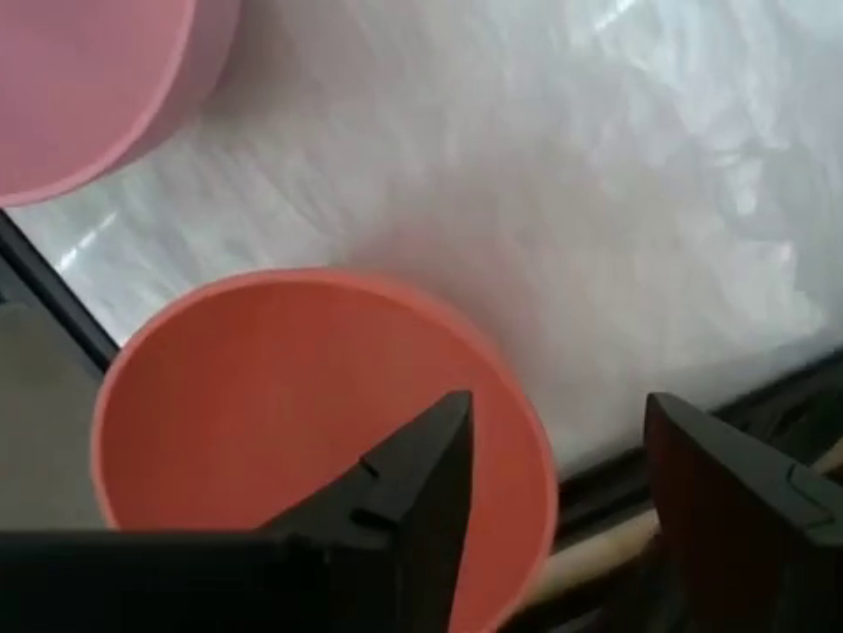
[request] Are the jaws nearer the pink bowl near (78,78) or the red bowl near (276,371)?
[reply] red bowl
